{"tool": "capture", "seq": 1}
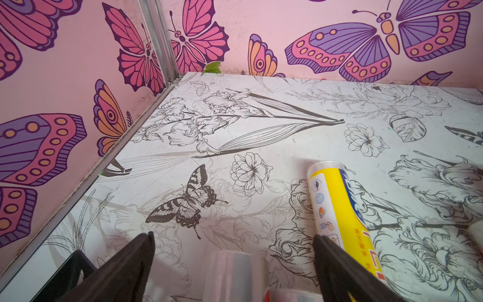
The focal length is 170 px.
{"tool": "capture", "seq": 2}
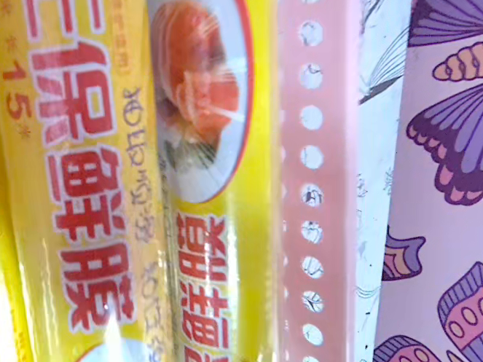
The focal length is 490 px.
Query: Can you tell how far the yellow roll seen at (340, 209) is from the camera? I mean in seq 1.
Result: Looks like 147 mm.
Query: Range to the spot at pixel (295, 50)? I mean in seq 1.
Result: Depth: 352 mm.
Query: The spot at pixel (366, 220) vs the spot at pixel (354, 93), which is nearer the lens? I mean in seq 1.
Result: The nearer one is the spot at pixel (366, 220).
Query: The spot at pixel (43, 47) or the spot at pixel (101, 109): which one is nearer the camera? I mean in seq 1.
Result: The spot at pixel (43, 47) is closer to the camera.
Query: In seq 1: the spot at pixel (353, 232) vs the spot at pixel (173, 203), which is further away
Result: The spot at pixel (173, 203) is more distant.
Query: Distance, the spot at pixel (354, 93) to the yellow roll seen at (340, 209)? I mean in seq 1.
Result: About 270 mm apart.
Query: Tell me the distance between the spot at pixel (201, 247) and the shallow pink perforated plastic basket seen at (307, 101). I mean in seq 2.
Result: My estimate is 65 mm.
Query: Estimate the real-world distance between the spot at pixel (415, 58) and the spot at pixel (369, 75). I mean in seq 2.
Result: ~117 mm
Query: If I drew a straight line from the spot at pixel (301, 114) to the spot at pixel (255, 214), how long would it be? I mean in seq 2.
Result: Close to 51 mm.
